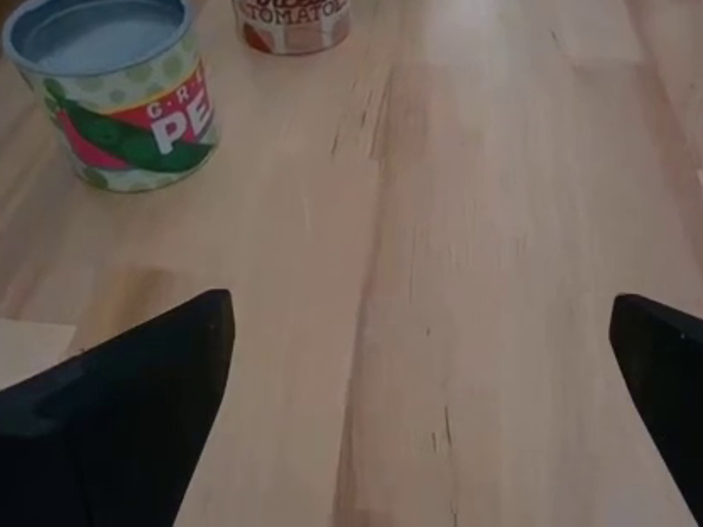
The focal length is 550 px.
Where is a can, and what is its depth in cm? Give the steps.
Location: (98, 38)
Opposite edges: (41, 101), (201, 65)
Size in the image = sqrt((201 - 41)^2 + (101 - 65)^2) = 164 px
Real size ≈ 5.6 cm
Depth = focal length * real size / size in the image = 550 * 5.6 / 164 = 18.8 cm
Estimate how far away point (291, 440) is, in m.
0.165
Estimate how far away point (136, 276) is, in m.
0.198
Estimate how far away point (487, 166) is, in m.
0.240
